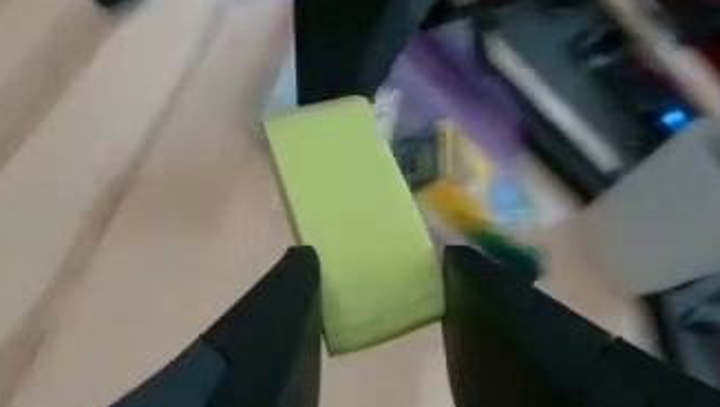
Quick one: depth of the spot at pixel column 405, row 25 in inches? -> 6.9 in.
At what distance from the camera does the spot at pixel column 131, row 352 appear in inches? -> 10.7 in.
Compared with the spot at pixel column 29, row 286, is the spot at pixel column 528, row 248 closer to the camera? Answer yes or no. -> No.
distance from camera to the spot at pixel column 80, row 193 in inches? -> 11.4 in.
